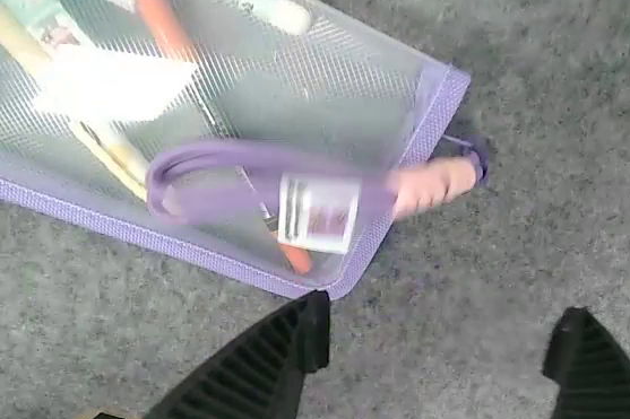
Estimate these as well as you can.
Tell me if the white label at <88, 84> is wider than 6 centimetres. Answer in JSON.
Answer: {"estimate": false}
